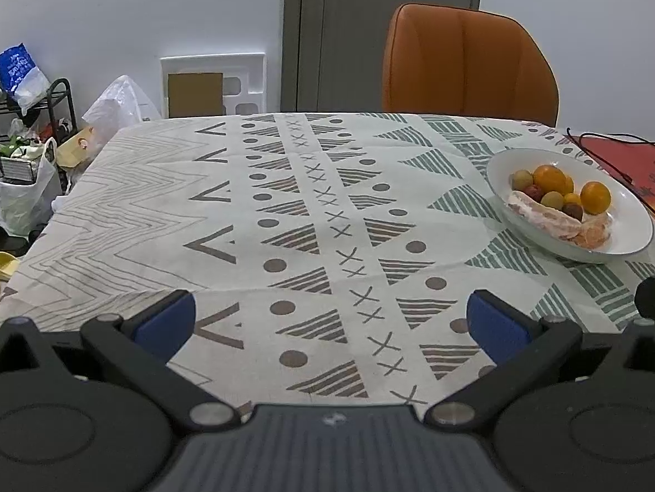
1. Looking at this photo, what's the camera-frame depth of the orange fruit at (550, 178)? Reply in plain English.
Looking through the camera, the orange fruit at (550, 178) is about 0.419 m away.
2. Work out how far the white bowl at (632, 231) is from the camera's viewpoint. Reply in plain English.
The white bowl at (632, 231) lies at roughly 0.360 m from the camera.
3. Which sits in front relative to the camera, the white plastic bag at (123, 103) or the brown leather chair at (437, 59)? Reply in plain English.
Looking at the white plastic bag at (123, 103) and the brown leather chair at (437, 59), what sits nearer the lens is the brown leather chair.
